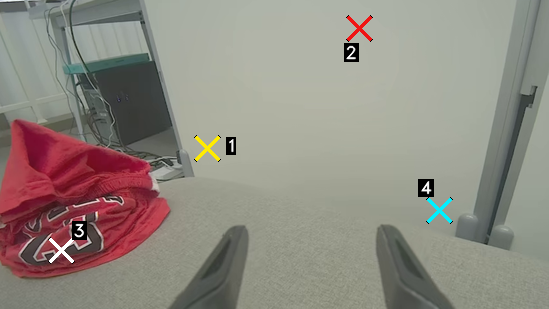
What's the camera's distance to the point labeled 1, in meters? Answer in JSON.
{"value_m": 1.13}
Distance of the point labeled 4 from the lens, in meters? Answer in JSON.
{"value_m": 0.66}
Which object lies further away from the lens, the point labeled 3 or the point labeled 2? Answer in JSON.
{"value": "point labeled 2"}
